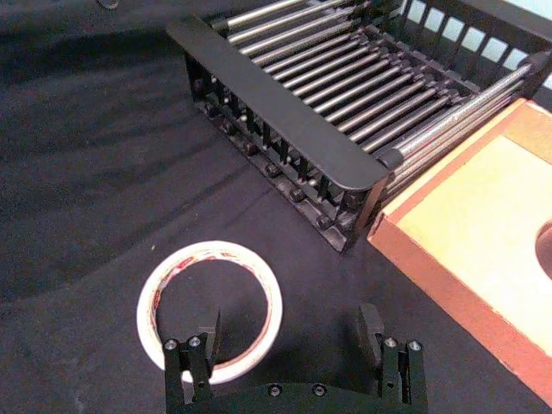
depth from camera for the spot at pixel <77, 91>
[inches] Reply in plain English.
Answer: Depth: 14.1 inches.
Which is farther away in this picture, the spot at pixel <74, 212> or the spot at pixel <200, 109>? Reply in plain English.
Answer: The spot at pixel <200, 109> is the more distant one.
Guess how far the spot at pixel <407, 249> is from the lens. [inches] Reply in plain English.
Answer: About 9.0 inches from the camera.
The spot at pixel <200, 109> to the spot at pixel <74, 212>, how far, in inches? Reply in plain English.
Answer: Just about 6.0 inches.
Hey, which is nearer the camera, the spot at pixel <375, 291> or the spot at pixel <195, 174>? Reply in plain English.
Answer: Closer: the spot at pixel <375, 291>
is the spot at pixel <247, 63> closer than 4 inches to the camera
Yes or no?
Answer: no
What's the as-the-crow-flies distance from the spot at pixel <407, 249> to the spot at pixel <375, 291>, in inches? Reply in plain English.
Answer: Around 1.5 inches, point to point.
